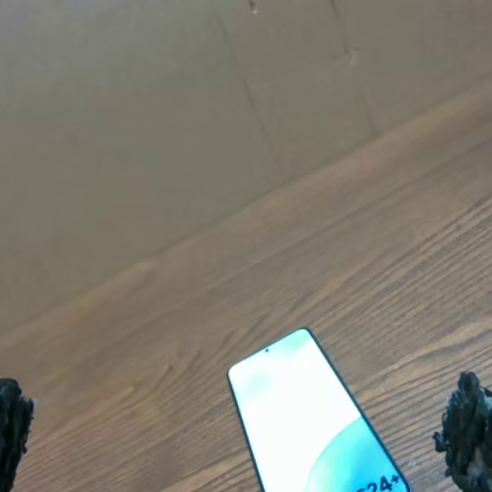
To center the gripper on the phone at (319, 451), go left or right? right
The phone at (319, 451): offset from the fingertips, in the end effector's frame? 4.6 centimeters to the right, 15.3 centimeters down and 11.2 centimeters forward
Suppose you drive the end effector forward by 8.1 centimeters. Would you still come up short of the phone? yes
